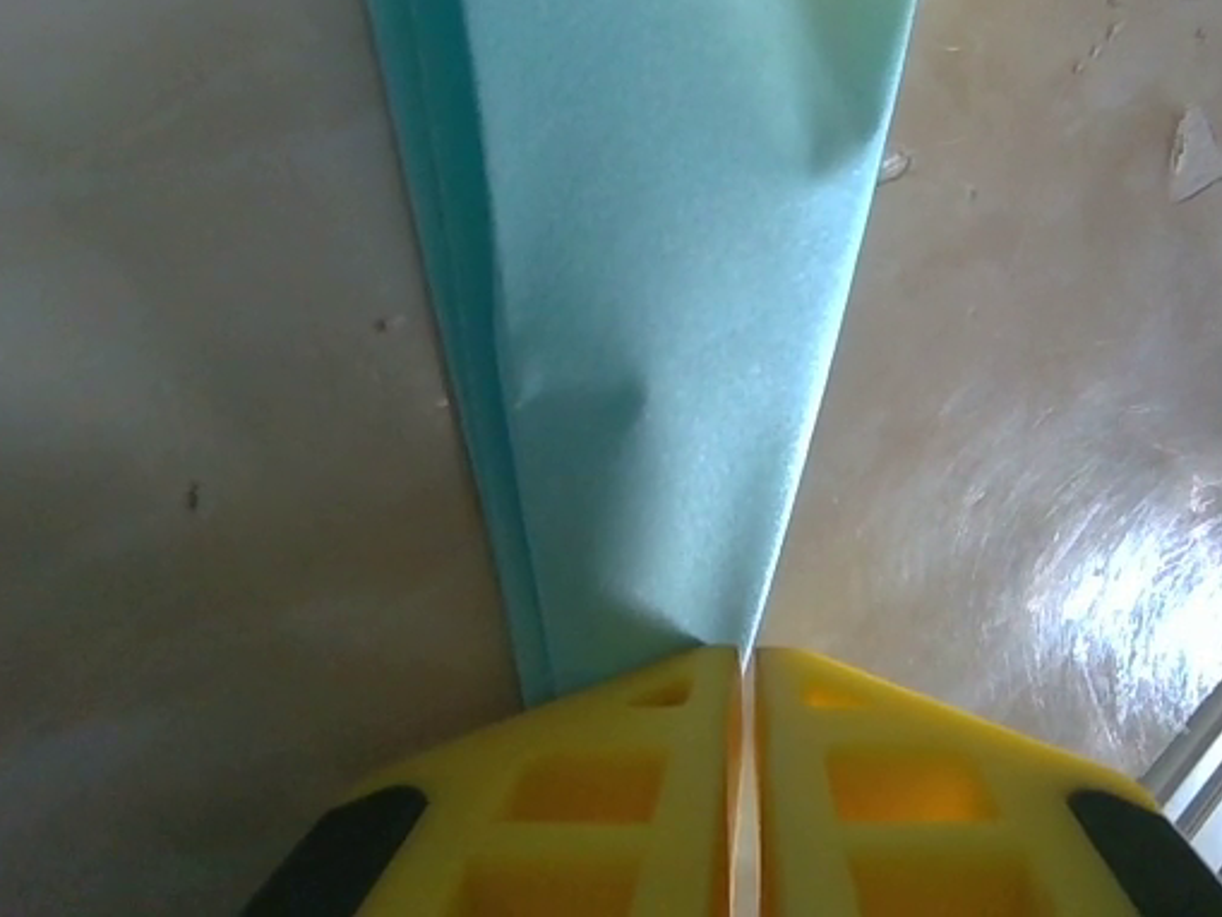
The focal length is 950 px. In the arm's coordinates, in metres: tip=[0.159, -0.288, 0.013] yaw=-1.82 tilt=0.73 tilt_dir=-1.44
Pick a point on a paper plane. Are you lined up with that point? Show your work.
Paper plane: pixel (668, 198)
Spot straight below the gripper: (727, 682)
Error right in the image ≈ -0.008 m
Error up in the image ≈ 0.049 m
Image right, in the arm's axes = (cos(yaw), sin(yaw)) = (cos(-1.82), sin(-1.82)) = (-0.247, -0.969)
Image up, in the arm's axes = (-sin(yaw), cos(yaw)) = (0.969, -0.247)
Move = error right × image right + error up × image up = -0.008 × (-0.247, -0.969) + 0.049 × (0.969, -0.247) = (0.049, -0.004) m
Goal = tip + move = (0.159, -0.288) + (0.049, -0.004) = (0.208, -0.292) m
Length of the move = √(0.049² + (-0.004)²) = 0.049 m
Lined up (within 0.02 m)? 0.049 ≥ 0.02, so no
